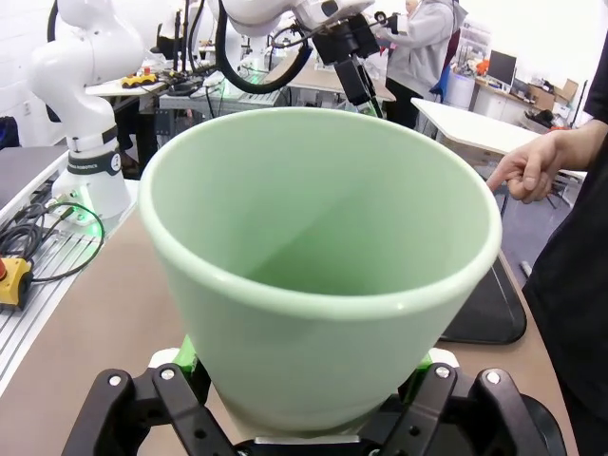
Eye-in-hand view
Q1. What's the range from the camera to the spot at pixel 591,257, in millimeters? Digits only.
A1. 336

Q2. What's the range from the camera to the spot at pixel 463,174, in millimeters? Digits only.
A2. 91

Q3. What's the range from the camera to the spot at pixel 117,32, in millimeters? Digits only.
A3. 499

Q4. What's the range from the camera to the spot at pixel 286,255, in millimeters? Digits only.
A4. 141

